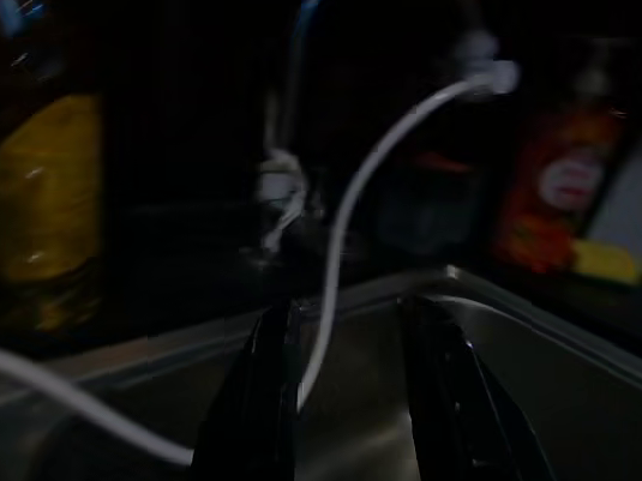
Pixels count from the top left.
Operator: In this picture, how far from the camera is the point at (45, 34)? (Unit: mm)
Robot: about 294 millimetres
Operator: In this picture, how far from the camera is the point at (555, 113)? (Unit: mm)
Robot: about 572 millimetres
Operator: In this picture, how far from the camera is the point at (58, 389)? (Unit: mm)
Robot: about 320 millimetres
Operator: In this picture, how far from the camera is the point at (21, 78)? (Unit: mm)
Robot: about 299 millimetres
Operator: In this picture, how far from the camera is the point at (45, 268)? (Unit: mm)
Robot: about 350 millimetres
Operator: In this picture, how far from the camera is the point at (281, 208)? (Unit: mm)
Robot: about 448 millimetres
